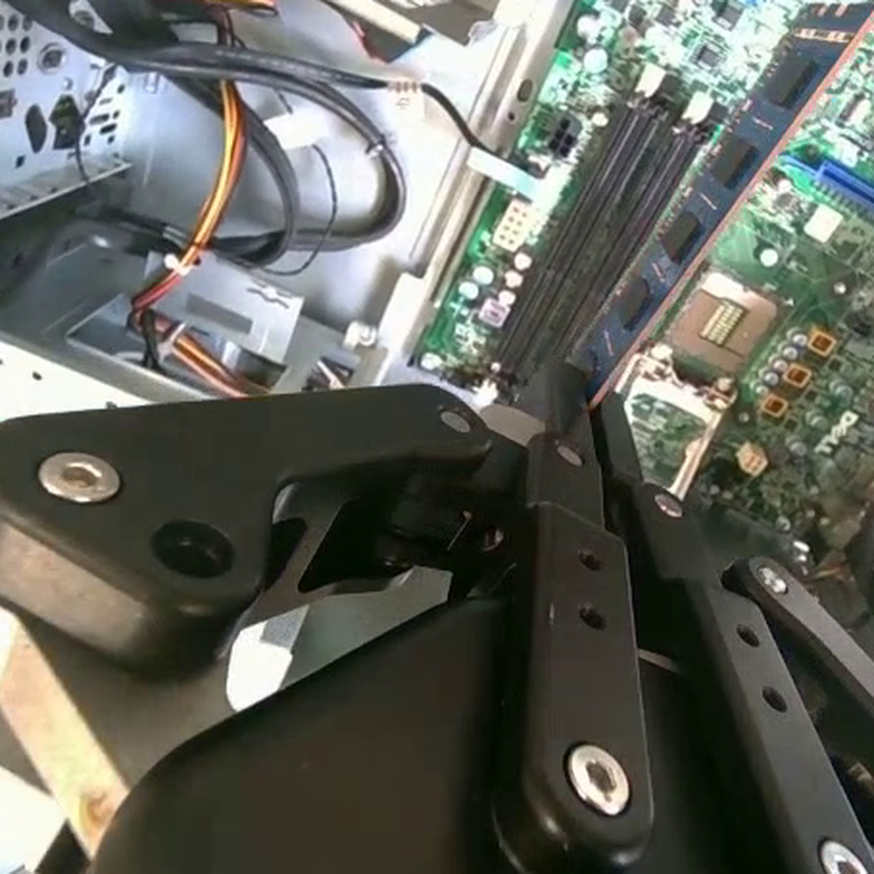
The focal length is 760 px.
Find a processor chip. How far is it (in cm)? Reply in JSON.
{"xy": [725, 317], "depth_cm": 34.8}
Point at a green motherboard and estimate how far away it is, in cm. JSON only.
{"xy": [865, 302], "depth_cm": 34.3}
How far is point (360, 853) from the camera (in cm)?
5.5
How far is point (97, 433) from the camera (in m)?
0.075
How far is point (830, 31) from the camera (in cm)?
13.7
